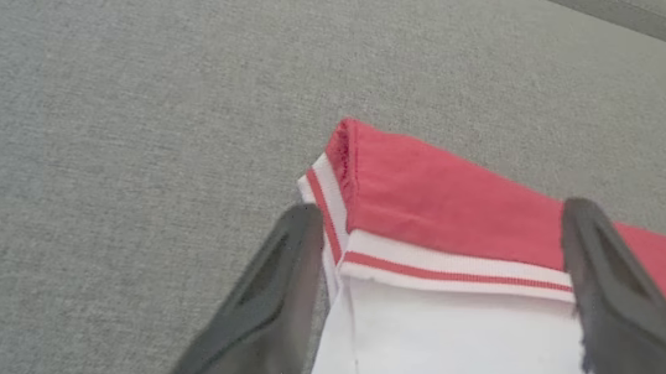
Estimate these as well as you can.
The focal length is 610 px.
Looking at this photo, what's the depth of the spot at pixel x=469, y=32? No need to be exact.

14 in.

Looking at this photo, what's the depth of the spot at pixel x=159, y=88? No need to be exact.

10 in.

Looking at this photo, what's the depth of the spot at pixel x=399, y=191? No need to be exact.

9 in.

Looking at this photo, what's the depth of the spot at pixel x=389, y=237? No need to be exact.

8 in.

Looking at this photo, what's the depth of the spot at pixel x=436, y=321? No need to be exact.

8 in.

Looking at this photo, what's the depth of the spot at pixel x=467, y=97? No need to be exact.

12 in.

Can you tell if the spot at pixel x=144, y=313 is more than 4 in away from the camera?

Yes

